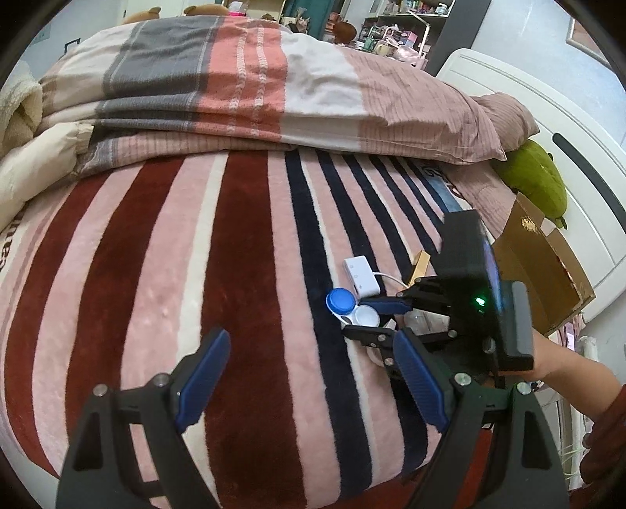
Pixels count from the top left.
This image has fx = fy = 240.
**Question:** Determine the distance from the spot at pixel (x=308, y=260) to the spot at pixel (x=285, y=155). (in cm) Leave out the unit.
**Answer:** 25.5

**Question:** Determine the distance from the spot at pixel (x=323, y=165) to the spot at pixel (x=442, y=123). (in cm) Leave out the unit.
**Answer:** 32.0

**Question:** Determine the distance from the spot at pixel (x=328, y=77) to the spot at pixel (x=258, y=404). (in cm) Leave out the unit.
**Answer:** 53.1

**Question:** Can you tell how far the spot at pixel (x=323, y=165) is from the camera in cm? Leave out the unit.
**Answer:** 44.1

